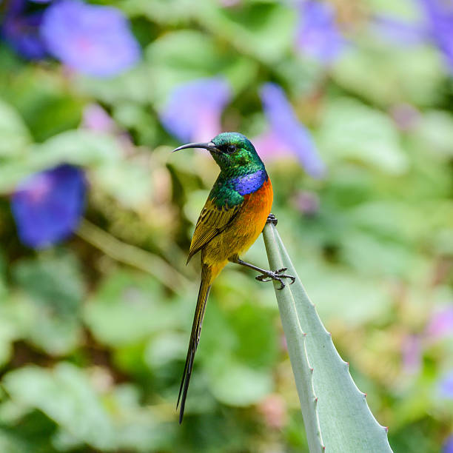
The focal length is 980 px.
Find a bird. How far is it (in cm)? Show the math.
Location: (229, 225)
Endpoints: (180, 423), (246, 138)
Size in the image = √((246 - 180)² + (423 - 138)²) = 293 px
Physical size ≈ 13.5 cm
Depth = focal length × physical size / size in the image = 980 × 13.5 / 293 = 45.2 cm
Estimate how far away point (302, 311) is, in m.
0.471
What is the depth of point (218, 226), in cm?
46.3
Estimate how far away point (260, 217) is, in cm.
44.7
